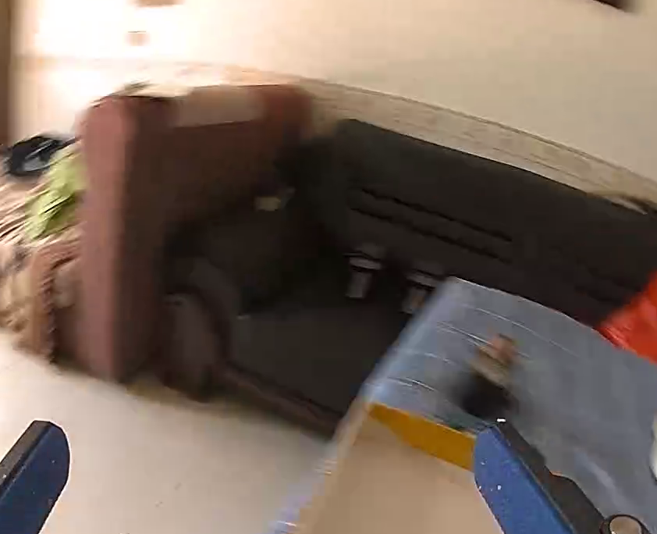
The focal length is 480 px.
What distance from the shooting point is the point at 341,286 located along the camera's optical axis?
5.169ft

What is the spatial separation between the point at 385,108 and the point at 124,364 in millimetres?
1343

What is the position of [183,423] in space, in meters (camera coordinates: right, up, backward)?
(-0.428, -0.470, -1.340)

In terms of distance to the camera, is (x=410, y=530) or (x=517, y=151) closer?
(x=410, y=530)

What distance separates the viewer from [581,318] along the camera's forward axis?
1.45 meters

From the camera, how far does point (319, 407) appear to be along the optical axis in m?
1.25

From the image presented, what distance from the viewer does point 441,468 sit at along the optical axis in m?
0.43

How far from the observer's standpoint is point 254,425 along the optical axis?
1.39m

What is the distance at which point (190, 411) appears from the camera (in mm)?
1393

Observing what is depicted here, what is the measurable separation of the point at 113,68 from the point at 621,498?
2.68m

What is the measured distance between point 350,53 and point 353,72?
0.08 m

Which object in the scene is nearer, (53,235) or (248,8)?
(53,235)

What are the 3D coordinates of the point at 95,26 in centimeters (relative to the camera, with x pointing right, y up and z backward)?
(-125.0, 135.9, -220.1)

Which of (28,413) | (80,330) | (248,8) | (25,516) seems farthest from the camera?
(248,8)

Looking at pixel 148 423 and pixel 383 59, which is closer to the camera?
pixel 148 423

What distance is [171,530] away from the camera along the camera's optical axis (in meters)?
1.00

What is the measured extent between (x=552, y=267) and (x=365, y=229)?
658 mm

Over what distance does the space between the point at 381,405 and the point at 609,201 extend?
58.96 inches

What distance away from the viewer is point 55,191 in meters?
1.58

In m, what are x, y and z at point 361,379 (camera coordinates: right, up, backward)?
(0.089, -0.289, -1.226)

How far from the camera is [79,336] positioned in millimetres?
1390

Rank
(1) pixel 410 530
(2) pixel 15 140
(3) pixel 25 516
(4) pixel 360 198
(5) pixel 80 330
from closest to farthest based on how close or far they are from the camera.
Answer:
(3) pixel 25 516, (1) pixel 410 530, (5) pixel 80 330, (4) pixel 360 198, (2) pixel 15 140

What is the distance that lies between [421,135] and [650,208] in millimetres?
940
